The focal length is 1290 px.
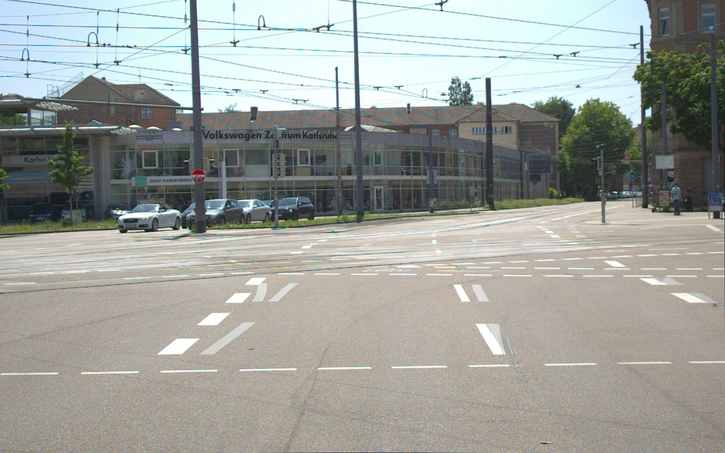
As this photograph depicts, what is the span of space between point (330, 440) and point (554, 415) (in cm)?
181

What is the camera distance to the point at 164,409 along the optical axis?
9506 millimetres

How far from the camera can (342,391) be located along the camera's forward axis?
409 inches

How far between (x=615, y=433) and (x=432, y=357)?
4.20 m

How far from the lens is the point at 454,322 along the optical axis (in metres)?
16.0

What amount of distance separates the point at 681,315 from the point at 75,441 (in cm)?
1055

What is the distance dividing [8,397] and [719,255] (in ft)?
71.6

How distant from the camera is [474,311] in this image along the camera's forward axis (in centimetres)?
1735

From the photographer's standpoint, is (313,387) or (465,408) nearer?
(465,408)

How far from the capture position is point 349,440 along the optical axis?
826 cm

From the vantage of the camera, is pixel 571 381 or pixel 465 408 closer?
pixel 465 408

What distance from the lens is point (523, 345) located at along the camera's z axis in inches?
537

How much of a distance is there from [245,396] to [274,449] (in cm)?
226

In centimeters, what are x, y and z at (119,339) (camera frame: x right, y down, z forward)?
(-267, 130, 1435)

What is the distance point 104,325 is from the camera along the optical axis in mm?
15675

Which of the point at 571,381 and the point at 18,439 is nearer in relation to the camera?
the point at 18,439

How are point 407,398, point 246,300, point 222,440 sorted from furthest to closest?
point 246,300, point 407,398, point 222,440

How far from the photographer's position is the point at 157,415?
9.24 metres

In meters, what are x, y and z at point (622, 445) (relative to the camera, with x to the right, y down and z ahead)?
(1.66, 1.41, 8.22)

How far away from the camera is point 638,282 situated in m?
22.2

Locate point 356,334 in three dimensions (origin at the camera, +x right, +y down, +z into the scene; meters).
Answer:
(-0.05, 1.27, 14.68)

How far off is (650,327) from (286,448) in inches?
339

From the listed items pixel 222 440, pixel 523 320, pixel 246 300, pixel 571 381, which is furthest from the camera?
pixel 246 300
